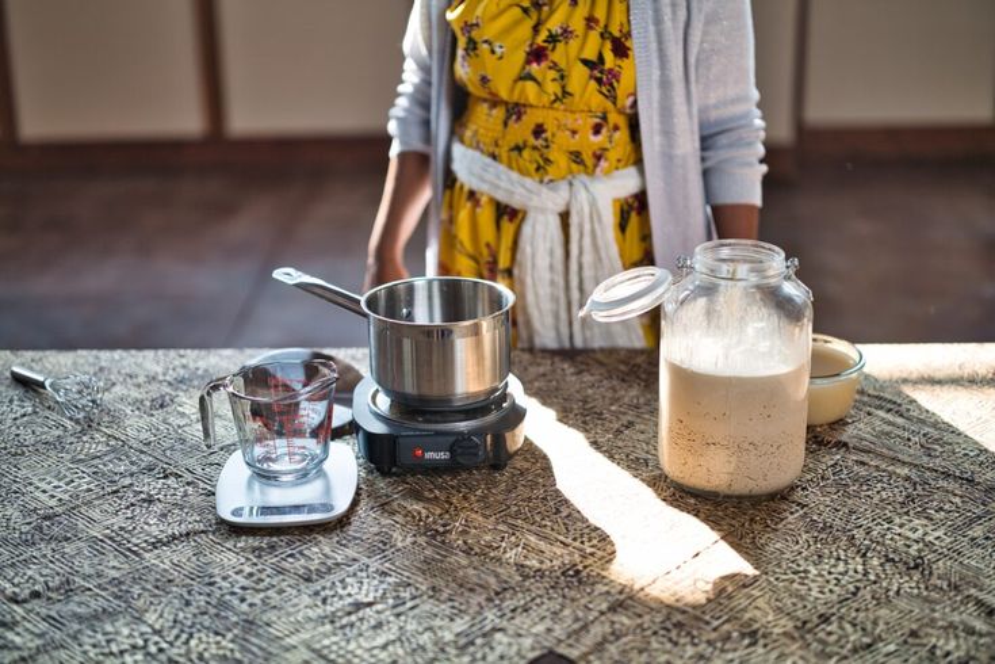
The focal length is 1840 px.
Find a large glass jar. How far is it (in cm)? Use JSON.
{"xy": [726, 365], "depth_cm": 200.0}
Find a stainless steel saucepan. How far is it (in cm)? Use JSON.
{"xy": [431, 335], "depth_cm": 202.9}
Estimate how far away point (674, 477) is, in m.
2.048
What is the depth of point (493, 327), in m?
2.059
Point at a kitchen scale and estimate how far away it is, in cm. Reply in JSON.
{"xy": [305, 492], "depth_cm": 203.6}
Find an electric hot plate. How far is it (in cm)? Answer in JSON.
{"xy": [437, 431], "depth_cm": 206.1}
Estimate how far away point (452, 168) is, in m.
2.730
